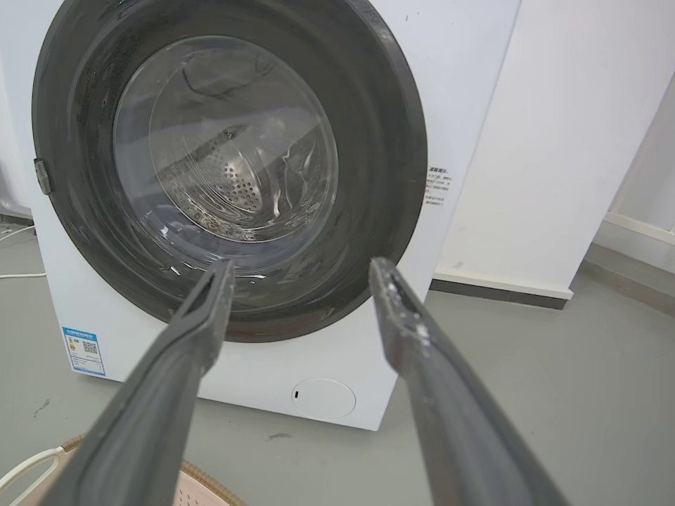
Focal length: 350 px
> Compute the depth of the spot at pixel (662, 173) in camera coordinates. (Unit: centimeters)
120.7
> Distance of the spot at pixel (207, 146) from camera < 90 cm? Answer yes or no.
Yes
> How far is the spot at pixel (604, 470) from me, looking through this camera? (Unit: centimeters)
71.0
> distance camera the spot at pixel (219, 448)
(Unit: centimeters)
60.0
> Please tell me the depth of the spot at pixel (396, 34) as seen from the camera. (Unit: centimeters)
36.9
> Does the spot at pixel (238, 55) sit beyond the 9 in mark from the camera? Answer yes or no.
Yes
